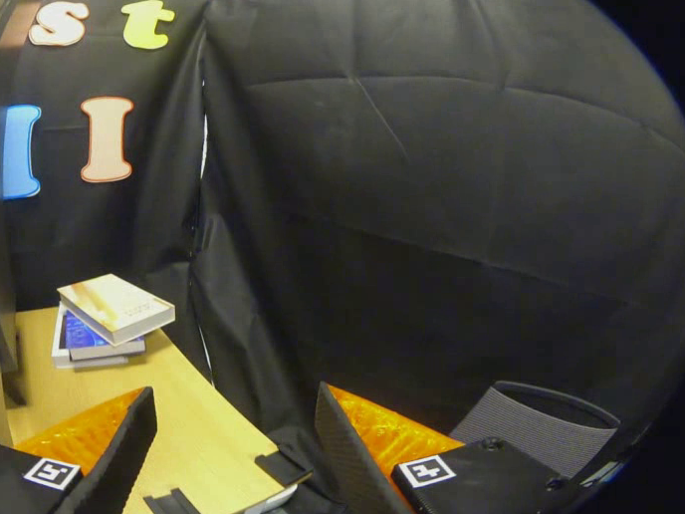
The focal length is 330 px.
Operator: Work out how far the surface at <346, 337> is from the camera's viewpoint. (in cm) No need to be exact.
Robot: 76 centimeters.
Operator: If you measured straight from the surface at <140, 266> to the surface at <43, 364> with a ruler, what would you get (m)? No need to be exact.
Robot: 0.56 meters.
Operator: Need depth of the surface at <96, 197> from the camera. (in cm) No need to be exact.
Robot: 71 centimeters.
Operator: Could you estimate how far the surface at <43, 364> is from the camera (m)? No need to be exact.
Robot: 0.40 meters.
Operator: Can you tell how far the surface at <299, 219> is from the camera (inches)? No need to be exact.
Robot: 30 inches.
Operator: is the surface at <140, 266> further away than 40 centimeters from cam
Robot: Yes.
